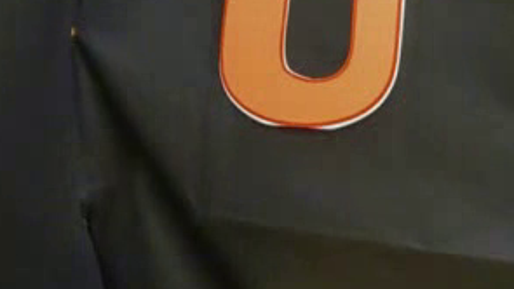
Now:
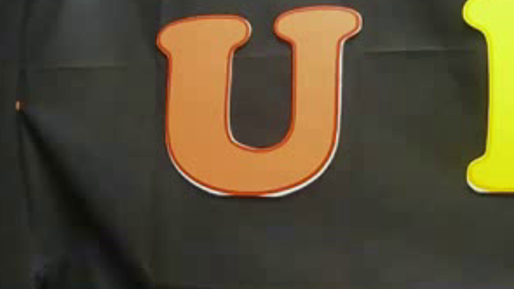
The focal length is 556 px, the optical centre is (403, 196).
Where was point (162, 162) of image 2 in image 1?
[215, 91]
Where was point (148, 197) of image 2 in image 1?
[199, 126]
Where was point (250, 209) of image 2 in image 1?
[302, 143]
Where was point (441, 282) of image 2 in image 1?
[497, 233]
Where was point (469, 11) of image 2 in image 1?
out of view
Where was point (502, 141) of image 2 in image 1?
out of view
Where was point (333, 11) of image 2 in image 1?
out of view
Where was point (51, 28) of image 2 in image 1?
out of view
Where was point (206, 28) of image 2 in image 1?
out of view
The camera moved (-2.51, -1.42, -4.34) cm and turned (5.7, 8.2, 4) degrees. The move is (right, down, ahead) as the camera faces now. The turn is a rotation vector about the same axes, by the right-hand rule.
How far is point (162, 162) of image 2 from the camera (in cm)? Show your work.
Match in image 1: (215, 91)
Lens distortion: too large to triangulate
Depth ~ 69.8 cm
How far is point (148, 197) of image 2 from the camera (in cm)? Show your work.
Match in image 1: (199, 126)
Lens distortion: too large to triangulate
Depth ~ 70.1 cm
